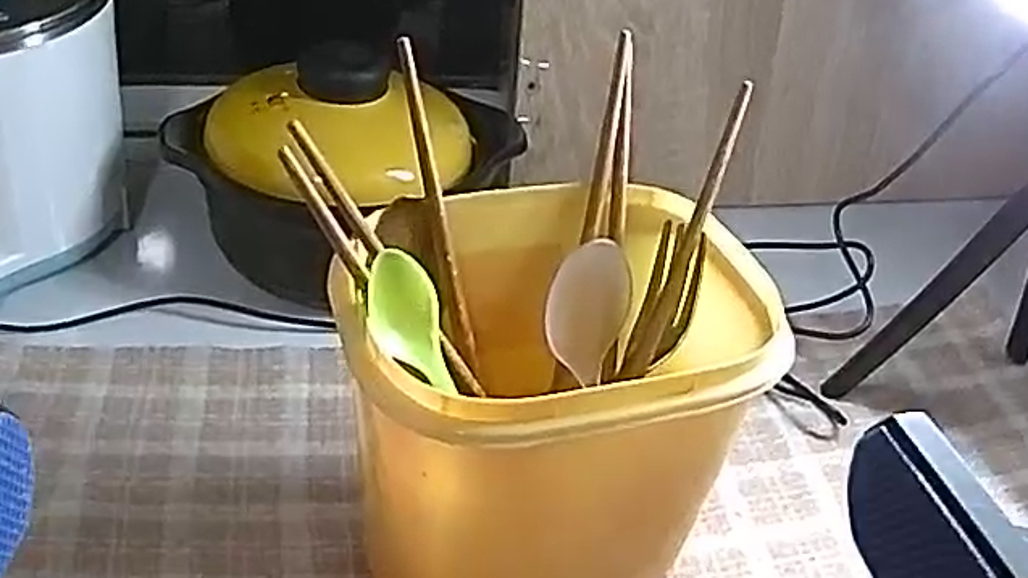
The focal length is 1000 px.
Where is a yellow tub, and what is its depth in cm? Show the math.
Location: (522, 509)
Edge pixels: (361, 435), (778, 377)
Size in the image = √((778 - 361)² + (435 - 377)²) = 421 px
True size ≈ 13.3 cm
Depth = focal length × true size / size in the image = 1000 × 13.3 / 421 = 31.6 cm
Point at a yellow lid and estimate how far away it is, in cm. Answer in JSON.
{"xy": [342, 94], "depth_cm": 51.7}
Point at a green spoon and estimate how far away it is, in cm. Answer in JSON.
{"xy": [396, 297], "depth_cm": 31.1}
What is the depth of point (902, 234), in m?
0.647
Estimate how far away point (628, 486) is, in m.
0.304
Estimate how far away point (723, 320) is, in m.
0.351
